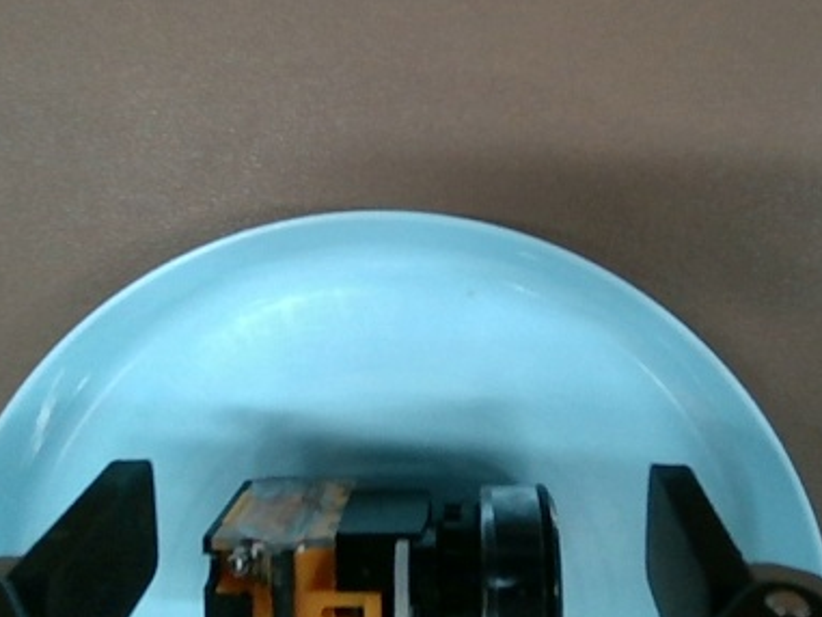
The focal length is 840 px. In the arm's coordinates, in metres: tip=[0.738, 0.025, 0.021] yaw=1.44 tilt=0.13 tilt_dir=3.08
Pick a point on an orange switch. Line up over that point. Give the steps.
Orange switch: pixel (382, 585)
Going straight down, the gripper lands at: (401, 510)
Gap right in the image ≈ -0.003 m
Gap up in the image ≈ -0.010 m
Image right, in the arm's axes = (cos(yaw), sin(yaw)) = (cos(1.44), sin(1.44)) = (0.130, 0.991)
Image up, in the arm's axes = (-sin(yaw), cos(yaw)) = (-0.991, 0.130)
Move = gap right × image right + gap up × image up = -0.003 × (0.130, 0.991) + (-0.010) × (-0.991, 0.130) = (0.010, -0.004) m
New position = tip + move = (0.738, 0.025) + (0.010, -0.004) = (0.748, 0.021) m
Distance to move = √(0.010² + (-0.004)²) = 0.011 m
Lined up before the move (within 0.02 m)? 0.011 < 0.02, so yes
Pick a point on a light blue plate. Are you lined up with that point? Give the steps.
Light blue plate: pixel (382, 316)
Going straight down, the gripper lands at: (401, 510)
Gap right in the image ≈ -0.004 m
Gap up in the image ≈ 0.037 m
Image right, in the arm's axes = (cos(yaw), sin(yaw)) = (cos(1.44), sin(1.44)) = (0.130, 0.991)
Image up, in the arm's axes = (-sin(yaw), cos(yaw)) = (-0.991, 0.130)
Move = gap right × image right + gap up × image up = -0.004 × (0.130, 0.991) + 0.037 × (-0.991, 0.130) = (-0.037, 0.001) m
New position = tip + move = (0.738, 0.025) + (-0.037, 0.001) = (0.701, 0.026) m
Distance to move = √((-0.037)² + 0.001²) = 0.037 m
Lined up (within 0.02 m)? 0.037 ≥ 0.02, so no
